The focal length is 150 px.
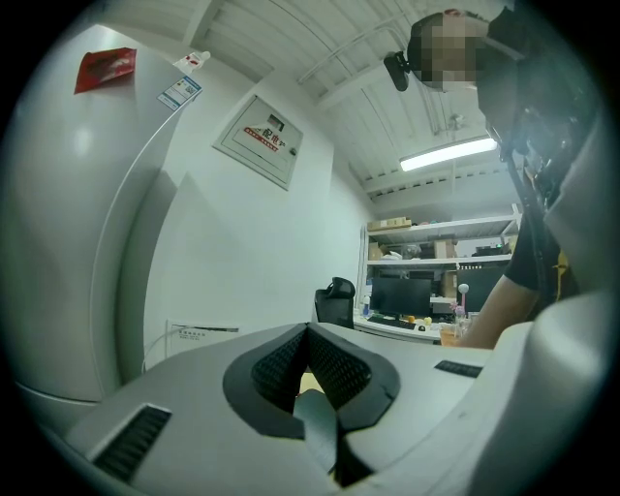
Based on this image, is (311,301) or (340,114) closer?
(311,301)

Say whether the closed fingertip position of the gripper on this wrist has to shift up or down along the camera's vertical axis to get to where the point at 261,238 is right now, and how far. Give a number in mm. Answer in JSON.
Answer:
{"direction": "up", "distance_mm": 105}

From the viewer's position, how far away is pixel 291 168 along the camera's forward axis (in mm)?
857

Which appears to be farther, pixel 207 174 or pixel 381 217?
pixel 381 217

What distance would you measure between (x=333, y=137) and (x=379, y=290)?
1.691 meters

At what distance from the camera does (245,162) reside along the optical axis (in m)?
0.643

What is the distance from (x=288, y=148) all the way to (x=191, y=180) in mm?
633

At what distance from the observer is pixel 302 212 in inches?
36.06

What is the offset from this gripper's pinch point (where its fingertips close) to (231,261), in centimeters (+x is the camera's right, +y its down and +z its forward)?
(-35.2, -0.2, 48.1)

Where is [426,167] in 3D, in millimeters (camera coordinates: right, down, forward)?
(1744, -1234, 1682)

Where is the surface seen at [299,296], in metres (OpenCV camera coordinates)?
(-0.063, 0.289, 0.859)

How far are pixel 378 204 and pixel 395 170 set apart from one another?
0.730m

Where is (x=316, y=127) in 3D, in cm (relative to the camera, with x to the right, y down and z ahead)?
(5.4, -109.6, 109.1)

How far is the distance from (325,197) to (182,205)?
0.920 m

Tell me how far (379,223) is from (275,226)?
153.9 cm

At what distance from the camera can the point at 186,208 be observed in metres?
0.465

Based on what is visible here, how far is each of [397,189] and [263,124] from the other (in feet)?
8.237

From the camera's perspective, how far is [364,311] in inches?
57.96

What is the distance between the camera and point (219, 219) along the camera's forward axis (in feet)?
1.839

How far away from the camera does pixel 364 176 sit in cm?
222.8

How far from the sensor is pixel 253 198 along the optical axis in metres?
0.679

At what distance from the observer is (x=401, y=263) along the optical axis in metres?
1.628

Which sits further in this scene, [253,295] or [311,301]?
[311,301]

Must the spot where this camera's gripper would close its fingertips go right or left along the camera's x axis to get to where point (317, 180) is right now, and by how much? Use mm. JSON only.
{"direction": "right", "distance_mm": 44}

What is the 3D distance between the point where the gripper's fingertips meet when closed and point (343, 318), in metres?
1.155

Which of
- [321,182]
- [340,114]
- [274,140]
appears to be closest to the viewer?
[274,140]

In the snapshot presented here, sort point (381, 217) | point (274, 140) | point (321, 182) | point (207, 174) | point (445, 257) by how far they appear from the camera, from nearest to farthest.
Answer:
point (207, 174)
point (274, 140)
point (321, 182)
point (445, 257)
point (381, 217)
